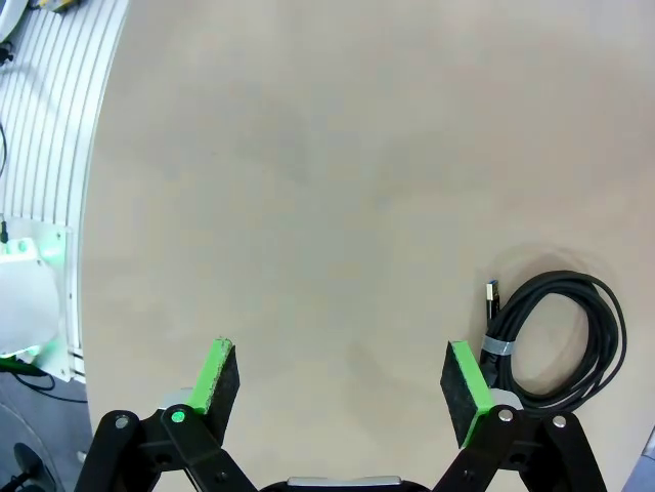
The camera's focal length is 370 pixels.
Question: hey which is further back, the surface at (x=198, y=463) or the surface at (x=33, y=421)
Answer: As for the surface at (x=198, y=463) and the surface at (x=33, y=421), the farther away is the surface at (x=33, y=421).

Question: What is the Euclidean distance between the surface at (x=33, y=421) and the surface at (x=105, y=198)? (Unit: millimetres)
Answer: The segment joining the surface at (x=33, y=421) and the surface at (x=105, y=198) has a length of 2075 mm.

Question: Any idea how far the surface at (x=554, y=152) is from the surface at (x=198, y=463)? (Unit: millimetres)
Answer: The direct distance between the surface at (x=554, y=152) and the surface at (x=198, y=463) works out to 293 mm.

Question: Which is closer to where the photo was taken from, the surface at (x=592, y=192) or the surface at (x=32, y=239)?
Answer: Between the surface at (x=32, y=239) and the surface at (x=592, y=192), the nearer to the camera turns out to be the surface at (x=592, y=192).

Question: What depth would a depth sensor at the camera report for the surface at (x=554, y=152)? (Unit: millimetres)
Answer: The depth of the surface at (x=554, y=152) is 242 mm.

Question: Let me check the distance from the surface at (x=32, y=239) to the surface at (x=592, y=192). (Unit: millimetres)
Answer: The vector from the surface at (x=32, y=239) to the surface at (x=592, y=192) has a length of 683 mm.

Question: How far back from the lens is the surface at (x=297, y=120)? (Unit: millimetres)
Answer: In camera coordinates, the surface at (x=297, y=120) has a depth of 257 mm.

